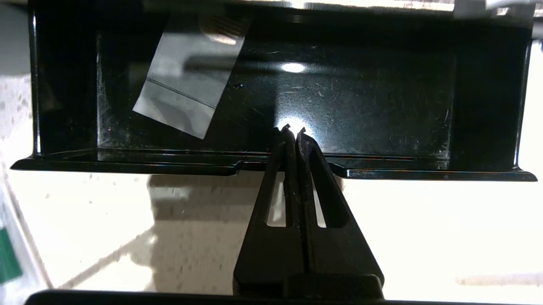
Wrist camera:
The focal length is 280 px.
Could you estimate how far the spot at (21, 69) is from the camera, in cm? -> Roughly 15.1 cm from the viewpoint.
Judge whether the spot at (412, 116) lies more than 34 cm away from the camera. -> No
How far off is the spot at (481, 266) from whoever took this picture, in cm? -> I'd say 18.0 cm.
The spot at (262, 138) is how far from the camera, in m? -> Looks like 0.152 m.
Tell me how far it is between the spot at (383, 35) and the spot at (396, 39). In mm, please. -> roughly 8 mm
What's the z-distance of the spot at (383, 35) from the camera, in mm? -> 141 mm or so.
